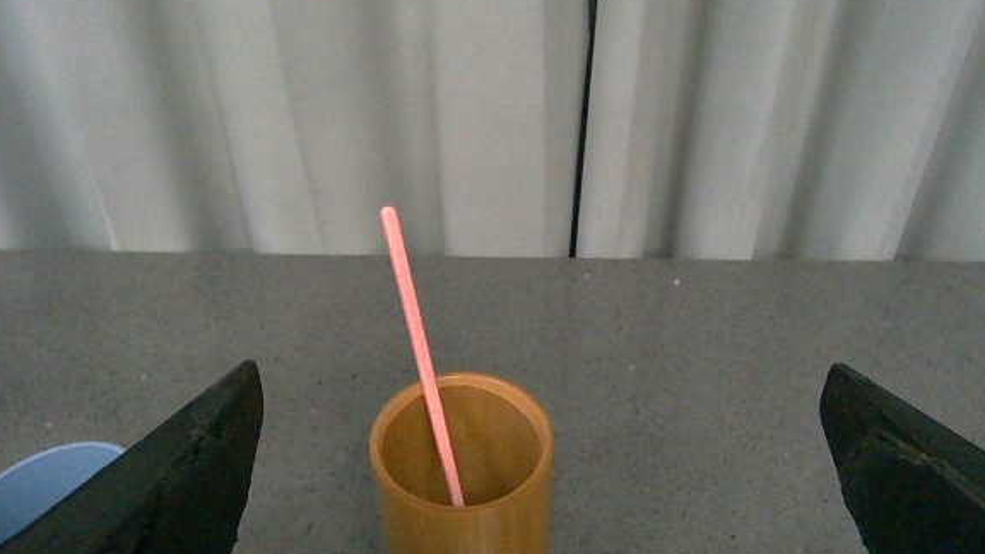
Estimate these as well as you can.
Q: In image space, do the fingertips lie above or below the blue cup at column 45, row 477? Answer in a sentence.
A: In the image, the fingertips are above the blue cup at column 45, row 477.
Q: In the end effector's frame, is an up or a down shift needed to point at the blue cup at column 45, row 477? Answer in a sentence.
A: Go down.
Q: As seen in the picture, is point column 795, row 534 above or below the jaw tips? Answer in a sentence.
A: Point column 795, row 534 appears below the jaw tips in the picture.
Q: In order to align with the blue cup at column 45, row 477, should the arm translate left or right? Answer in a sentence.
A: The blue cup at column 45, row 477 lies to the gripper's left.
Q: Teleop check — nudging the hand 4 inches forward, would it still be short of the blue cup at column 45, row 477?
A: yes
